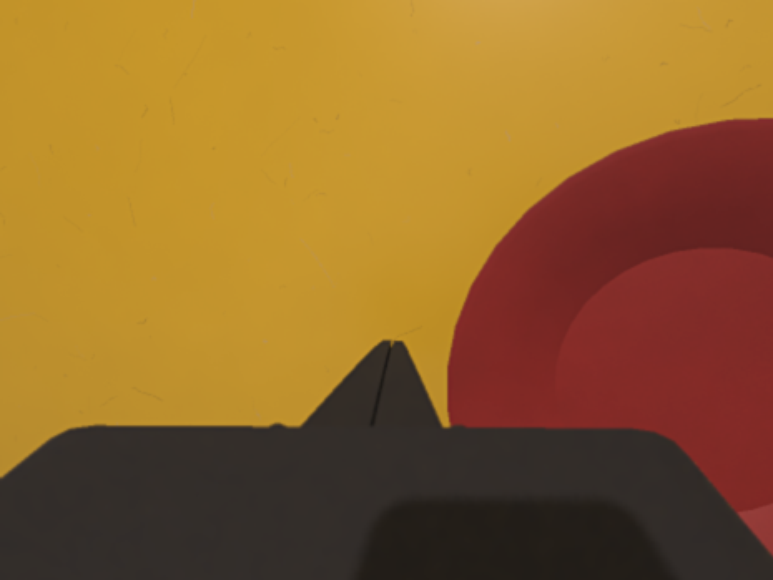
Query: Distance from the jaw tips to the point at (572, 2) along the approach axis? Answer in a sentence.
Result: The approach-axis offset between the TCP and the point at (572, 2) is 10 mm.
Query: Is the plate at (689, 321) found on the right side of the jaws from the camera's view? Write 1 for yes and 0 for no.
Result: 1
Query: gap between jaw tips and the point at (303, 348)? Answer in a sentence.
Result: The point at (303, 348) sits 38 mm from the gripper's fingertips.
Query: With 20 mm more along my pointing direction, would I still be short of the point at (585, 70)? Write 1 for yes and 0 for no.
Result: 0
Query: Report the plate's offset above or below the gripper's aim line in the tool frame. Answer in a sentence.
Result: In the end effector's frame, the plate's up/down displacement from the approach line is 17 mm up.
